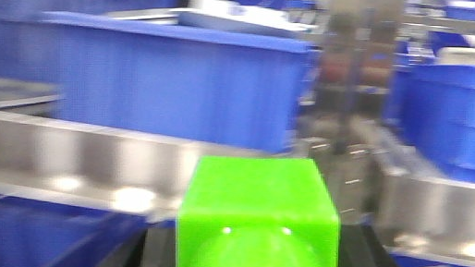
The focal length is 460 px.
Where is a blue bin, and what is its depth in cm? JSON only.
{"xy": [172, 78], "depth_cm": 61.0}
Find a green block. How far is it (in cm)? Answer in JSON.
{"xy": [257, 204], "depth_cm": 9.1}
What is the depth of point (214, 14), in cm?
68.4
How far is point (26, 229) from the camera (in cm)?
102.0
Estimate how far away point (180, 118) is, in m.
0.620
